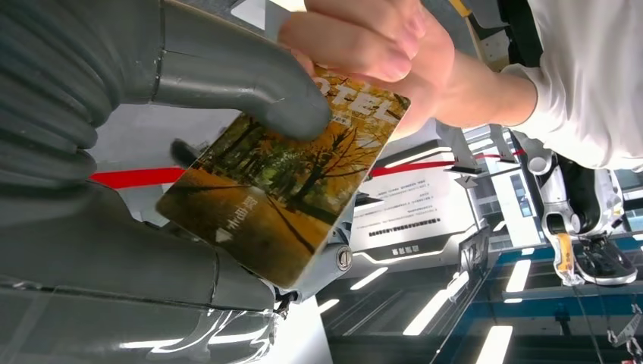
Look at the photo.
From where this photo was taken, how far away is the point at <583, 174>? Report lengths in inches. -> The camera is 58.0in from the point at <583, 174>.
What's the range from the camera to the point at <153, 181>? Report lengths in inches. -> 35.9in from the camera.
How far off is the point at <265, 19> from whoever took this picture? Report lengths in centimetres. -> That's 149.0cm.
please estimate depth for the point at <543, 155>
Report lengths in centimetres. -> I'd say 146.9cm.
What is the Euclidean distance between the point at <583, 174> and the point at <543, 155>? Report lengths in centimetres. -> They're about 20.7cm apart.
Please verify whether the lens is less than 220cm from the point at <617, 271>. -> yes
